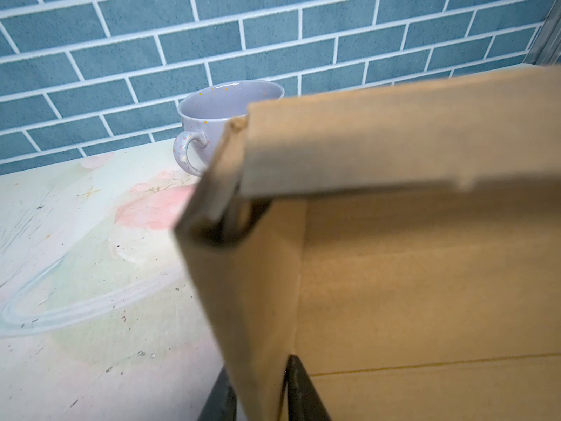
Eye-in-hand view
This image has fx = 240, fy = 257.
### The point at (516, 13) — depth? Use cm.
around 49.8 centimetres

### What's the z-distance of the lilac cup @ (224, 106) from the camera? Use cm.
around 31.9 centimetres

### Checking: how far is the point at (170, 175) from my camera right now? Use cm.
around 31.7 centimetres

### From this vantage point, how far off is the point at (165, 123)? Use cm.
around 42.3 centimetres

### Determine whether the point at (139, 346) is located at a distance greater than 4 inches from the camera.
yes

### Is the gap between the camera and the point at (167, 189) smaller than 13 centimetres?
no

